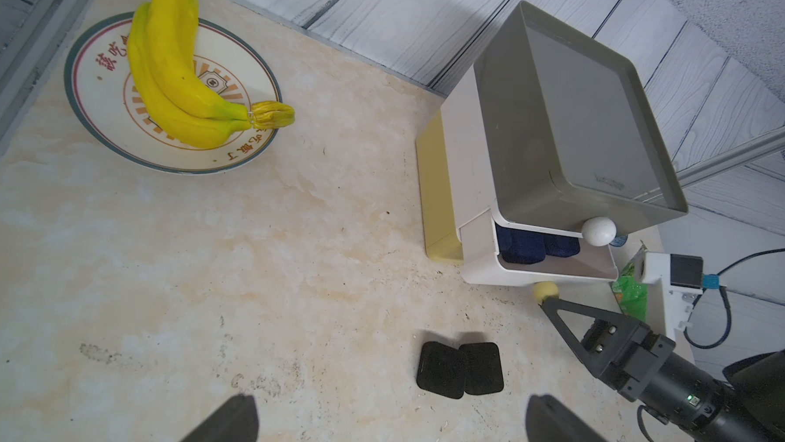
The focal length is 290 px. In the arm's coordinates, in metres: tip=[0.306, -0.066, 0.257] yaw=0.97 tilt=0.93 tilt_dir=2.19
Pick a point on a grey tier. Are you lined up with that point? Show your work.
Grey tier: pixel (580, 118)
Spot straight below the gripper: (283, 374)
Gap right in the picture ≈ 0.223 m
Gap up in the picture ≈ 0.214 m
Picture right, in the arm's axes = (cos(yaw), sin(yaw)) = (cos(0.97), sin(0.97)) = (0.565, 0.825)
Picture up, in the arm's axes = (-sin(yaw), cos(yaw)) = (-0.825, 0.565)
Move = gap right × picture right + gap up × picture up = 0.223 × (0.565, 0.825) + 0.214 × (-0.825, 0.565) = (-0.051, 0.305) m
Target = tip + move = (0.306, -0.066) + (-0.051, 0.305) = (0.255, 0.239) m
Length of the move = √((-0.051)² + 0.305²) = 0.309 m
Lined up (within 0.02 m)? 0.309 ≥ 0.02, so no
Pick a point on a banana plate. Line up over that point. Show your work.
Banana plate: pixel (89, 108)
Spot straight below the gripper: (283, 374)
Gap right in the picture ≈ -0.212 m
Gap up in the picture ≈ 0.227 m
Picture right, in the arm's axes = (cos(yaw), sin(yaw)) = (cos(0.97), sin(0.97)) = (0.565, 0.825)
Picture up, in the arm's axes = (-sin(yaw), cos(yaw)) = (-0.825, 0.565)
Move = gap right × picture right + gap up × picture up = -0.212 × (0.565, 0.825) + 0.227 × (-0.825, 0.565) = (-0.307, -0.047) m
Target = tip + move = (0.306, -0.066) + (-0.307, -0.047) = (-0.001, -0.113) m
Length of the move = √((-0.307)² + (-0.047)²) = 0.311 m
Lined up to begin with (within 0.02 m)? 0.311 ≥ 0.02, so no
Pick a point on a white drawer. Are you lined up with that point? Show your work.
White drawer: pixel (544, 271)
Spot straight below the gripper: (283, 374)
Gap right in the picture ≈ 0.266 m
Gap up in the picture ≈ 0.101 m
Picture right, in the arm's axes = (cos(yaw), sin(yaw)) = (cos(0.97), sin(0.97)) = (0.565, 0.825)
Picture up, in the arm's axes = (-sin(yaw), cos(yaw)) = (-0.825, 0.565)
Move = gap right × picture right + gap up × picture up = 0.266 × (0.565, 0.825) + 0.101 × (-0.825, 0.565) = (0.067, 0.277) m
Target = tip + move = (0.306, -0.066) + (0.067, 0.277) = (0.373, 0.211) m
Length of the move = √(0.067² + 0.277²) = 0.285 m
Lined up (within 0.02 m)? 0.285 ≥ 0.02, so no
